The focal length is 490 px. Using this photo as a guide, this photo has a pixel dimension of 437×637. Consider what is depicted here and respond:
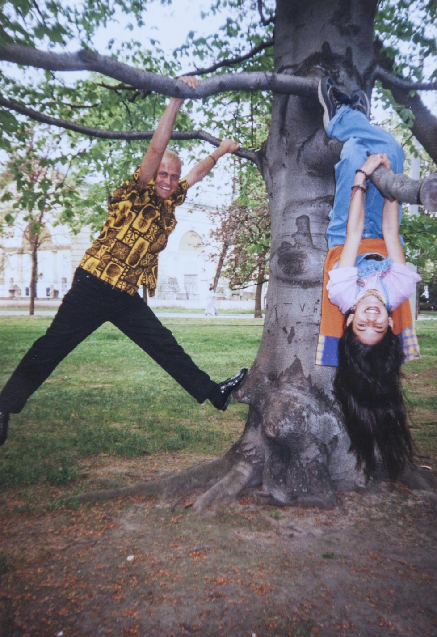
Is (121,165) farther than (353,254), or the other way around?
(121,165)

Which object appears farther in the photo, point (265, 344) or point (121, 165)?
point (121, 165)

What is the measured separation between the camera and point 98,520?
134 inches

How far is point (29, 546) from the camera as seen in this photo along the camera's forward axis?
119 inches

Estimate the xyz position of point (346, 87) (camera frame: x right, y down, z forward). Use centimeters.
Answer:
(95, -171, 364)

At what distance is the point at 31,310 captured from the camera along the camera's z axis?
25.5 meters

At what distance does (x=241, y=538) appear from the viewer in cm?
313

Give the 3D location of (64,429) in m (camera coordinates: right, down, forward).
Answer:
(-1.79, 1.28, 5.70)

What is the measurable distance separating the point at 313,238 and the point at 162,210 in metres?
1.17

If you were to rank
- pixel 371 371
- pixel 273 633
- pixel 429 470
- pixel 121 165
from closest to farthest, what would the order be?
pixel 273 633 < pixel 371 371 < pixel 429 470 < pixel 121 165

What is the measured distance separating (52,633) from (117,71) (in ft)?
9.05

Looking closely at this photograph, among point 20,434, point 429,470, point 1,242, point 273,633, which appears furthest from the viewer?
point 1,242

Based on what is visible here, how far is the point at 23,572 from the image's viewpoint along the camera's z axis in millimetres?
2746

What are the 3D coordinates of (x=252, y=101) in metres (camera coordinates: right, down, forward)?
(0.45, -2.85, 6.44)

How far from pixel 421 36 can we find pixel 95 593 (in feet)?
18.7

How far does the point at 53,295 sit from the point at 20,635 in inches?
1474

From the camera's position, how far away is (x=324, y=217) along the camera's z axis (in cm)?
372

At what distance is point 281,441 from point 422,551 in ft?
3.52

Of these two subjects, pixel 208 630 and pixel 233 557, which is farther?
pixel 233 557

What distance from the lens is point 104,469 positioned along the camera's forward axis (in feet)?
14.6

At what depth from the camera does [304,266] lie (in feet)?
12.1

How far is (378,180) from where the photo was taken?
2.46 m

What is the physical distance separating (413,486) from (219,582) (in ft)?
6.04
